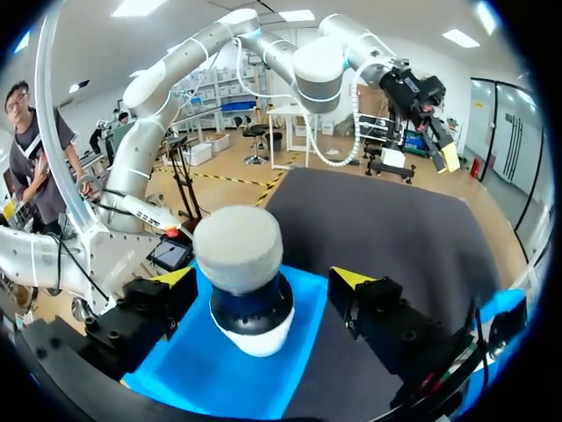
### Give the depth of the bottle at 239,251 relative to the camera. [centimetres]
7.5 centimetres

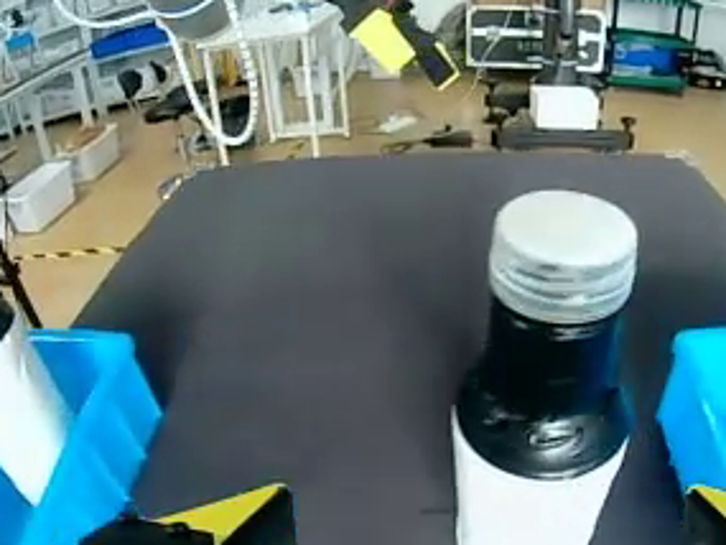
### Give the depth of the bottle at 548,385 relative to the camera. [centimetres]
14.5 centimetres

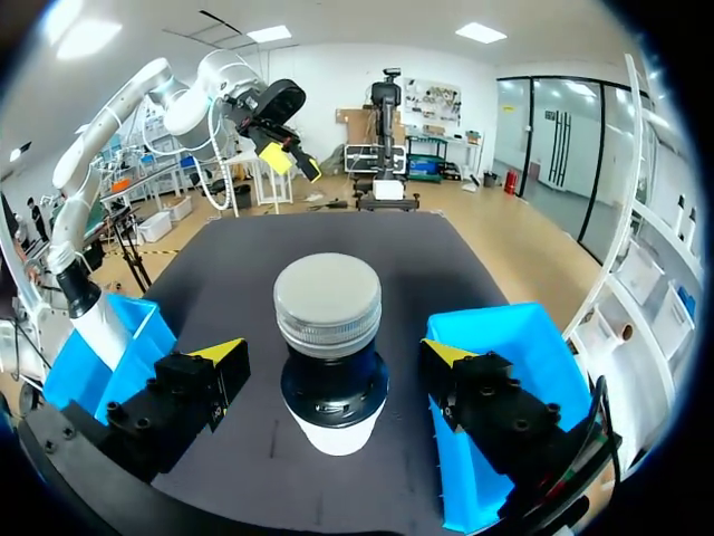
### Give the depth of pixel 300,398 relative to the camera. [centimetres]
10.4 centimetres

